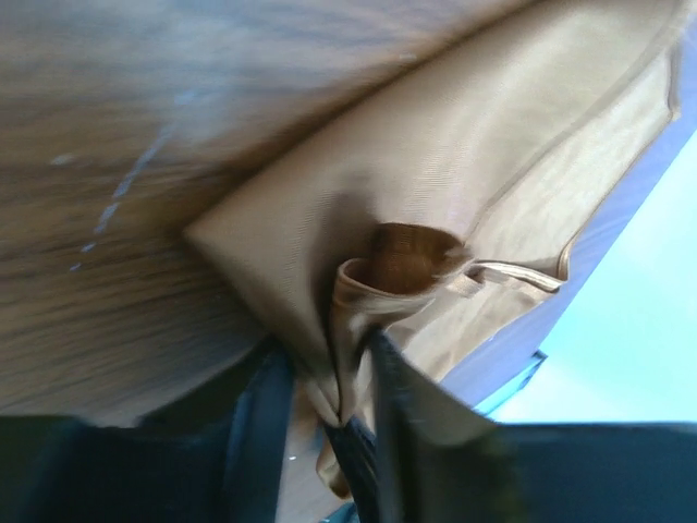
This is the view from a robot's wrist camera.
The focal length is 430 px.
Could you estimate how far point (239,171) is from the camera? 4.1 inches
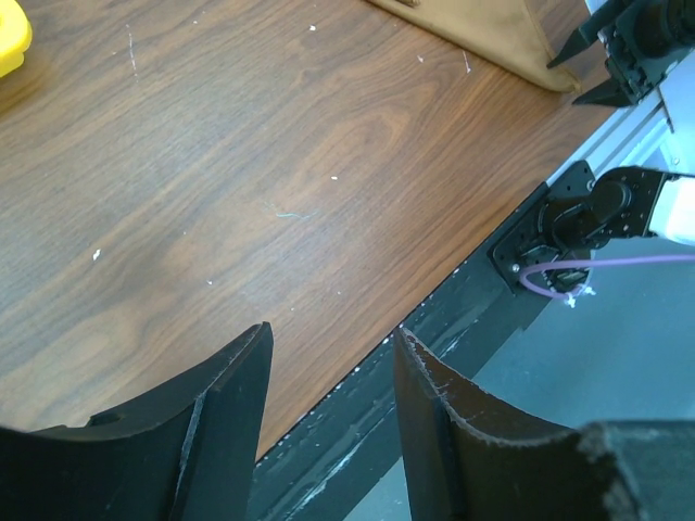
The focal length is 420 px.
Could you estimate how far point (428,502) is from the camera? 3.2 inches
